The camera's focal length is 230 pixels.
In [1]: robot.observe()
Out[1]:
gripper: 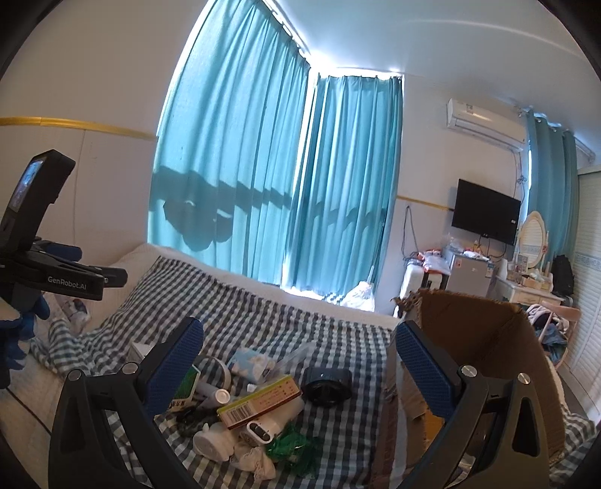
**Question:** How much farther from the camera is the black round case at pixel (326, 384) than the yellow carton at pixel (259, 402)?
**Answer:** 4.0 cm.

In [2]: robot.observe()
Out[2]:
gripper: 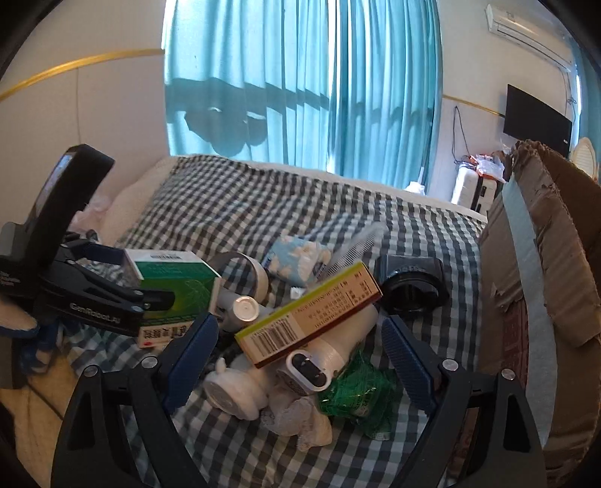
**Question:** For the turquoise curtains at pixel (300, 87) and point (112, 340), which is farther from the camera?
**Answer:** The turquoise curtains at pixel (300, 87).

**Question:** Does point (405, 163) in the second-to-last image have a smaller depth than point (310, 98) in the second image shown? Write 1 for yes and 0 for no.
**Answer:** 0

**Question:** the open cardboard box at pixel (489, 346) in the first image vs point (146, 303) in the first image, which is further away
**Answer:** Point (146, 303) in the first image.

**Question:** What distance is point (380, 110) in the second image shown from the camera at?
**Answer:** 163.8 cm.

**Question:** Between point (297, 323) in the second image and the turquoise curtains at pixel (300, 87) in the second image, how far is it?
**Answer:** 164.7 cm.

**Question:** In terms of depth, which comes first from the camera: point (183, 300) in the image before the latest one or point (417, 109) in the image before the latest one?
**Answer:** Point (183, 300) in the image before the latest one.

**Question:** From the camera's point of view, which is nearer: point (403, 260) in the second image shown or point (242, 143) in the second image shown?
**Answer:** Point (403, 260) in the second image shown.

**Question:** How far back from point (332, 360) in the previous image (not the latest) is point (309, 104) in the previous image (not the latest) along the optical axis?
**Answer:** 164.7 cm.

